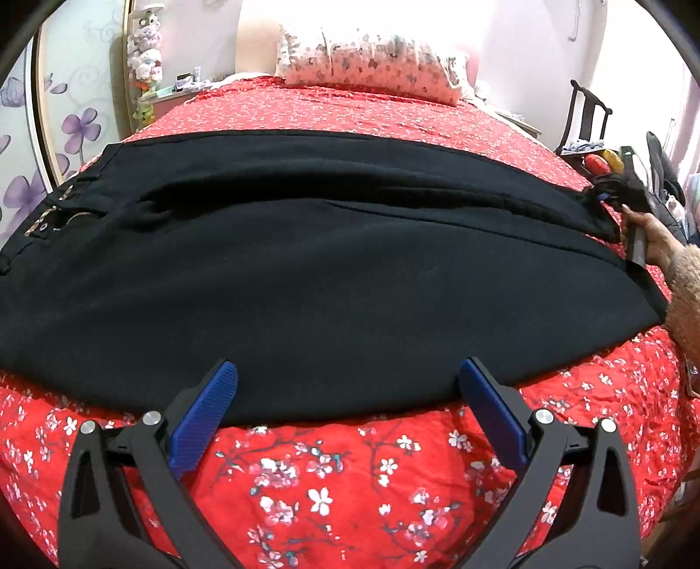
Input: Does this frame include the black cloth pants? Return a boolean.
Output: true
